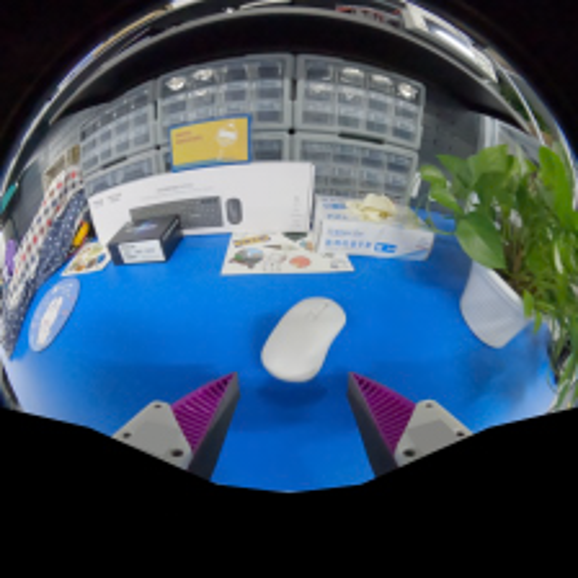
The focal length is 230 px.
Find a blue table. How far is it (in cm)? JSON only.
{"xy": [156, 362], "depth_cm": 22.0}
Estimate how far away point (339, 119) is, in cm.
33.8
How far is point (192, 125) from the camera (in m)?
0.282
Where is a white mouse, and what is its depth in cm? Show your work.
Pixel: (303, 336)
Opposite edges: (277, 324), (327, 351)
Apparent size = sqrt((327 - 277)**2 + (351 - 324)**2) = 57 px
Actual size ~ 6.0 cm
Distance from the camera = focal length * actual size / apparent size = 230 * 6.0 / 57 = 24.2 cm
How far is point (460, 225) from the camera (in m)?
0.186
